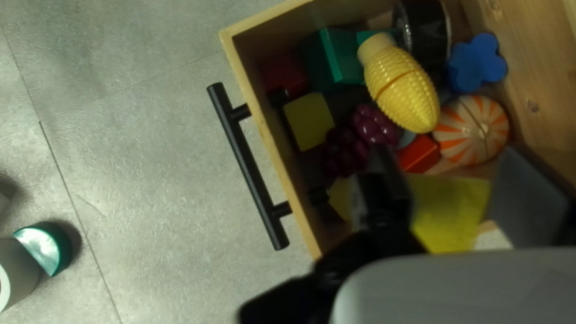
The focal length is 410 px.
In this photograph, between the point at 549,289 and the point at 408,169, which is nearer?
the point at 549,289

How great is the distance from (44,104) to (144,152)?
0.330 ft

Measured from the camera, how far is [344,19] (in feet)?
0.972

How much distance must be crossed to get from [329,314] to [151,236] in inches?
12.38

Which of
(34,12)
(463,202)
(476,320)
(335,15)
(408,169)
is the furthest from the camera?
(34,12)

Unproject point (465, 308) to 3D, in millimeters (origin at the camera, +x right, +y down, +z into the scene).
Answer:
(30, 25, 71)

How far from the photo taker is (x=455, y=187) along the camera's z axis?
164 mm

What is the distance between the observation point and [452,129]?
0.315 m

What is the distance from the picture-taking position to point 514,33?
283mm

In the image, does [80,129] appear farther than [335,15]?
Yes

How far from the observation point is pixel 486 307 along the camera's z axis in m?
0.071

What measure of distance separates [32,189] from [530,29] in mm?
419

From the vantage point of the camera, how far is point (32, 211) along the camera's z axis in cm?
37.5

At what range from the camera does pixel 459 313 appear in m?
0.071

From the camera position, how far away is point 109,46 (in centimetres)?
36.3

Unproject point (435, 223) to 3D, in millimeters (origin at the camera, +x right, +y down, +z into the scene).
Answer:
(58, 24, 163)

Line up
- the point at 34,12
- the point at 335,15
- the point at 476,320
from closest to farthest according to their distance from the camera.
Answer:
the point at 476,320 → the point at 335,15 → the point at 34,12

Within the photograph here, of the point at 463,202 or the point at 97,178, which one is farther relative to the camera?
the point at 97,178

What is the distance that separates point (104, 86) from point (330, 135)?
0.209m

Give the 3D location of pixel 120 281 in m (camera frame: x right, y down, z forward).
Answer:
(-0.156, 0.111, 0.380)

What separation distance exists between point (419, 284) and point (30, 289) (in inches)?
15.83

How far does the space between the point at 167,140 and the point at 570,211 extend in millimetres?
315

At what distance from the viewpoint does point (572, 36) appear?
224mm
